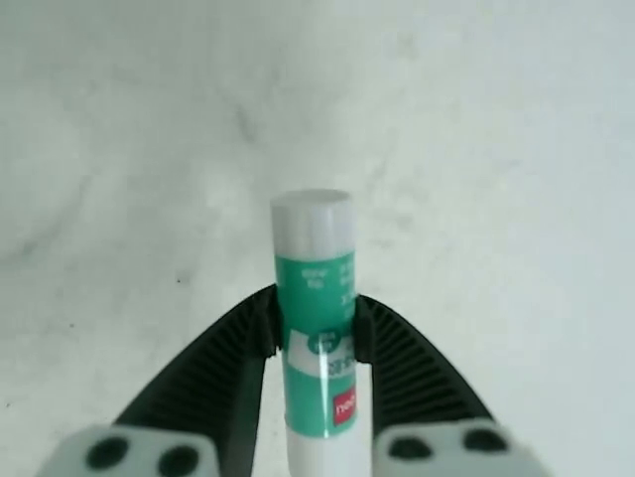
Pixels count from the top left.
[request] please estimate depth for the green-and-white glue stick at (316, 268)
I need it in centimetres. Return JSON.
[reply] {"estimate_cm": 11.8}
[request] quick q: the bare table at (119, 119) farther from cam than point (593, 275)? Return JSON.
[reply] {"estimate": false}
[request] Is point (595, 390) set back farther from the camera than point (73, 231)? Return JSON.
[reply] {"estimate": true}
[request] the camera and point (176, 329) more than 7.8 centimeters apart? Return JSON.
[reply] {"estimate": true}
